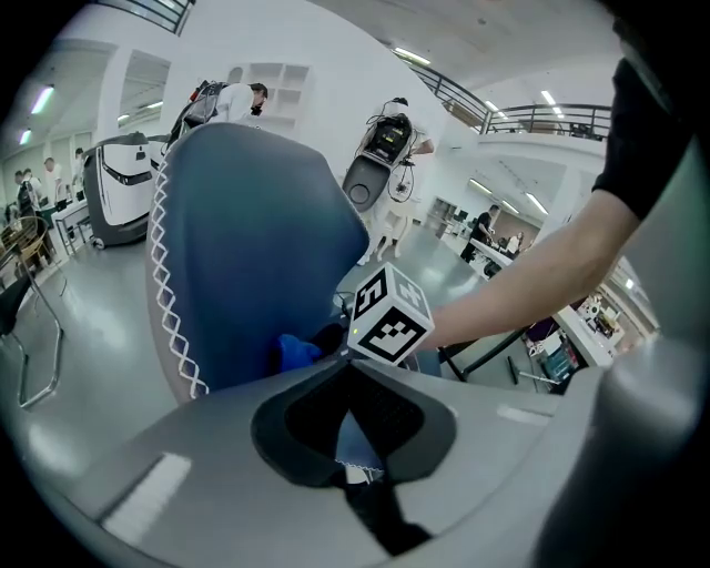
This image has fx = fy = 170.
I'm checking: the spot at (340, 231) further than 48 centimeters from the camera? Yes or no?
no

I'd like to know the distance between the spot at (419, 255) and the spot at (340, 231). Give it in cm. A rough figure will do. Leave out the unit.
253

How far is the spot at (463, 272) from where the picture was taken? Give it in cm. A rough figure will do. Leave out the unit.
273

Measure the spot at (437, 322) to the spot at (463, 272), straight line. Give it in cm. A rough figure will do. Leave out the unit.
318

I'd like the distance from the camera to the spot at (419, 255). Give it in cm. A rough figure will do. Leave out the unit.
257

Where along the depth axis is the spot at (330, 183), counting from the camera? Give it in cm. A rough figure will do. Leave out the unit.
28

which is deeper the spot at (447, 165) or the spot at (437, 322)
spot at (447, 165)

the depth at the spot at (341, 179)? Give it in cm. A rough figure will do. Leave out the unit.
153

